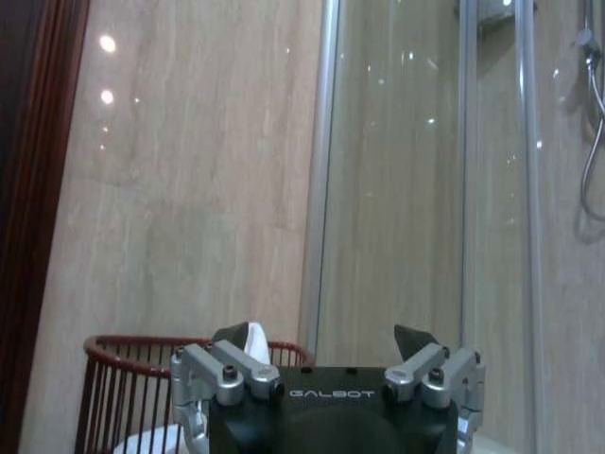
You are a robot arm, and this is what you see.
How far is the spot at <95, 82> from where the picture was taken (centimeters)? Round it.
54 centimeters.
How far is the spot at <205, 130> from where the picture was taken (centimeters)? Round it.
65 centimeters.
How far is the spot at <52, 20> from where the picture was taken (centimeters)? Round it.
51 centimeters.
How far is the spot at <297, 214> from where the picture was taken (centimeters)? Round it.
77 centimeters.
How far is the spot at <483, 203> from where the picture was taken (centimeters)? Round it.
49 centimeters.
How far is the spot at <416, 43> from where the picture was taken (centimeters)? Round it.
64 centimeters.
